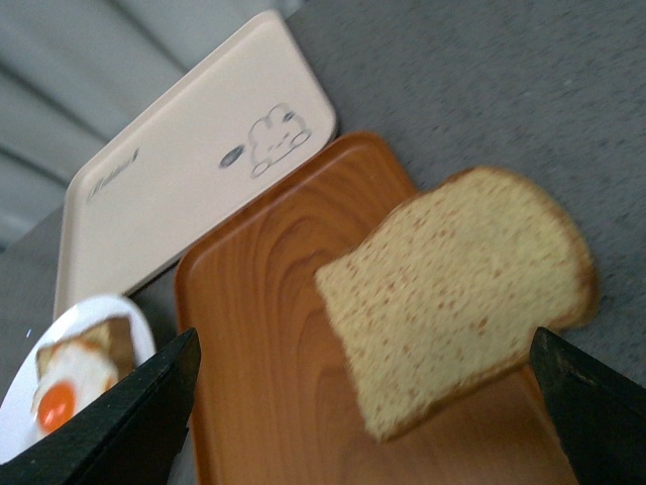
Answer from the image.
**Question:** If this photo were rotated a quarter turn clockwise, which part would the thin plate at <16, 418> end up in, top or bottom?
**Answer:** top

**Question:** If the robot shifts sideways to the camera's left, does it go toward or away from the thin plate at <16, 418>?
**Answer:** toward

